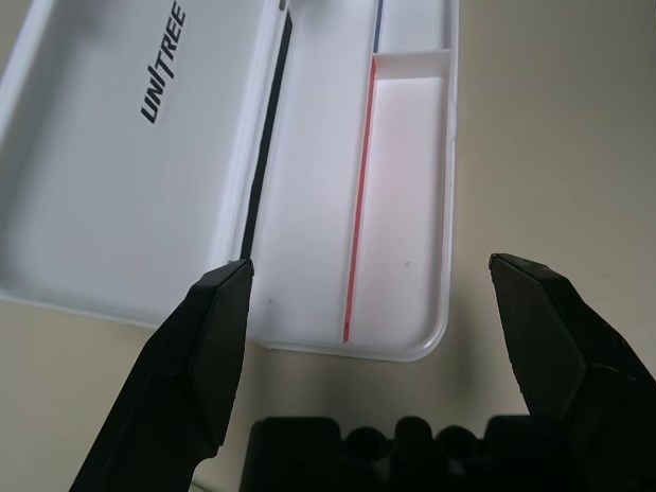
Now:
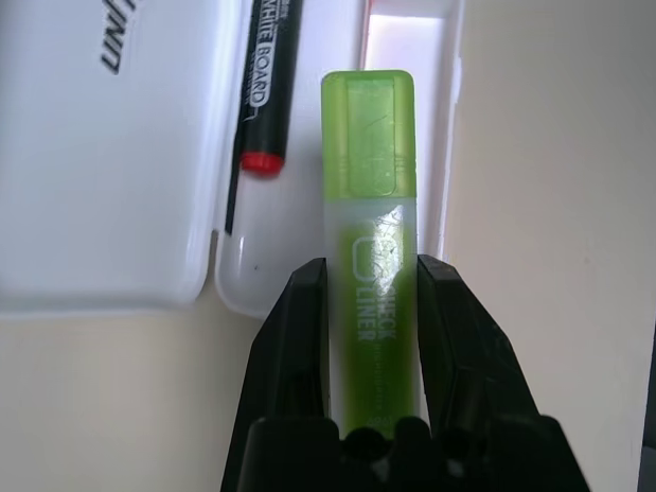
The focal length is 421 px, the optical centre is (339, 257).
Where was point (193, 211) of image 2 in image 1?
[215, 247]
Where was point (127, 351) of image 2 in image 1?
hidden
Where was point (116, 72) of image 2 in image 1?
[152, 124]
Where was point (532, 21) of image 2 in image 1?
[523, 73]
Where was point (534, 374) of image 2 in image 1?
hidden
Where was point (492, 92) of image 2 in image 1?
[492, 133]
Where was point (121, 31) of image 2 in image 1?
[160, 91]
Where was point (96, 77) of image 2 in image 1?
[136, 125]
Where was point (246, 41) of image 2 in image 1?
[267, 107]
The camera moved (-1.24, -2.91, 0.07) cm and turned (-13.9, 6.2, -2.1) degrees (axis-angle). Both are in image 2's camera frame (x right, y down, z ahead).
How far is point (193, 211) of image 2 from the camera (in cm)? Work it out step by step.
Same point in image 1: (215, 247)
Lens distortion: small
Without the rotation = (215, 247) rotated by (13.9, -6.2, 2.1) degrees = (160, 134)
Disparity in y = 134 − 211 = -77 px
Pixels from centre = 134 − 257 = -123 px
Depth = (focal length × move down − pixels from centre × move ahead) / disparity = (421 × (-2.91) − (-123) × 0.07) / (-77) = (-1225.11 − (-8.61)) / (-77) = -1216.5 / (-77) = 15.8 cm
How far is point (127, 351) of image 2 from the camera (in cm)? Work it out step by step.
Same point in image 1: hidden, so can't triangulate
Estimated depth ≈ 17.0 cm
